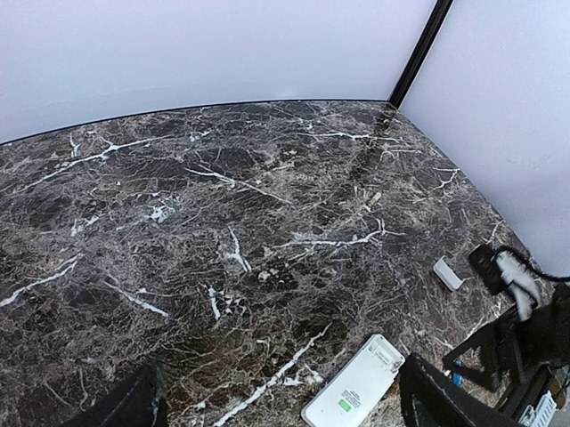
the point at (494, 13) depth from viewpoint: 527 mm
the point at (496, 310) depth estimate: 412 mm
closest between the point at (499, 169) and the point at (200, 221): the point at (200, 221)
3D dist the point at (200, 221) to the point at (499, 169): 740 mm
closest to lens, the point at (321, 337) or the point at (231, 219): the point at (321, 337)
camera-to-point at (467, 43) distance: 630 mm
